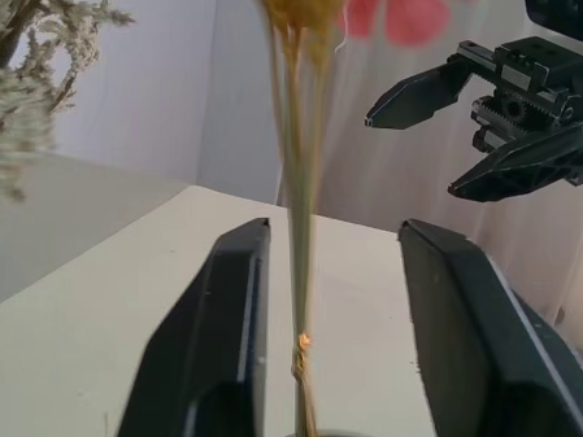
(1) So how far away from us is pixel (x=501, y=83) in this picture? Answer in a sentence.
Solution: The camera is 283 mm from pixel (x=501, y=83).
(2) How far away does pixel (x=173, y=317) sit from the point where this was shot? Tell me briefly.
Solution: 68 mm or so.
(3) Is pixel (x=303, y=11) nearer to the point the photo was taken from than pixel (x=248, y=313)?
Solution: no
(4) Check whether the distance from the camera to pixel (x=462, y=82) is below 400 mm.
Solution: yes
